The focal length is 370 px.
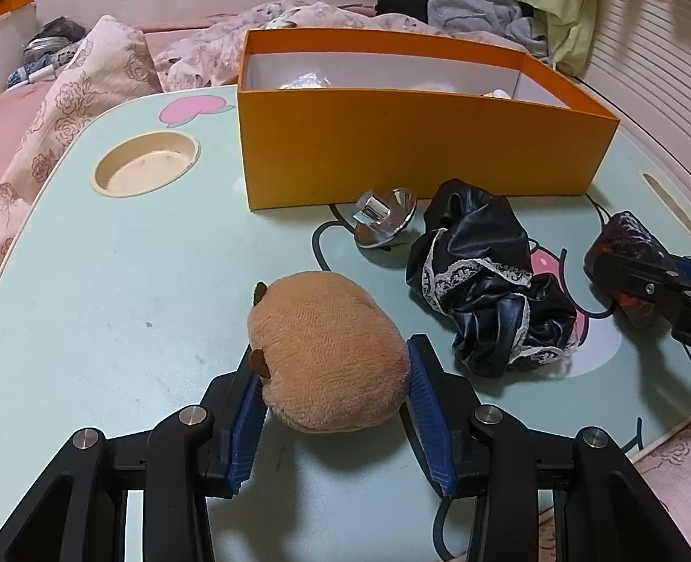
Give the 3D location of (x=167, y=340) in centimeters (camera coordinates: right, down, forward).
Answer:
(-7.4, 2.6, 14.2)

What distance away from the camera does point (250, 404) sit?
3.34 inches

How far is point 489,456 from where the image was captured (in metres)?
0.068

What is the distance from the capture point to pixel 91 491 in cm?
5.0

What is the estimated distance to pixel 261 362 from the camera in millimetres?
95

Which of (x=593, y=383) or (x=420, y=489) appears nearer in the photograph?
(x=420, y=489)

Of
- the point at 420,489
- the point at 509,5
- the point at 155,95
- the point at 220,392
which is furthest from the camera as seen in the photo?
the point at 509,5

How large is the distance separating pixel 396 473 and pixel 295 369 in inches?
2.33

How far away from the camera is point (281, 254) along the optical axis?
177mm

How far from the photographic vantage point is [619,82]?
681 millimetres

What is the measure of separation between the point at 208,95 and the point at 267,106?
0.618ft

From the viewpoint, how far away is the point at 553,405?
0.441ft

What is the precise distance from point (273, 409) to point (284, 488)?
0.131ft

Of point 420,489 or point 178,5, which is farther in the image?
point 178,5

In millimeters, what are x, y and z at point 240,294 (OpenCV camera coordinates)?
(-46, 6, 160)

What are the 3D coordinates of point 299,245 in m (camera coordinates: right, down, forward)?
(-0.023, -0.017, 0.182)

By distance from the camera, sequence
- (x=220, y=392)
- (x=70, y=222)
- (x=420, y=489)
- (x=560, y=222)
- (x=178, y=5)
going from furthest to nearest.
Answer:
(x=178, y=5) > (x=560, y=222) > (x=70, y=222) > (x=420, y=489) > (x=220, y=392)

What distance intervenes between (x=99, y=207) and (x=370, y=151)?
6.55 inches

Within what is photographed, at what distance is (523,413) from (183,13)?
59.62 inches

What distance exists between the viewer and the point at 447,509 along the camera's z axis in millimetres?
108

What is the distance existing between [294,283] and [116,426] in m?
0.091

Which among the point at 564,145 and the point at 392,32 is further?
the point at 392,32

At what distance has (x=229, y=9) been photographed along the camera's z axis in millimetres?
1045
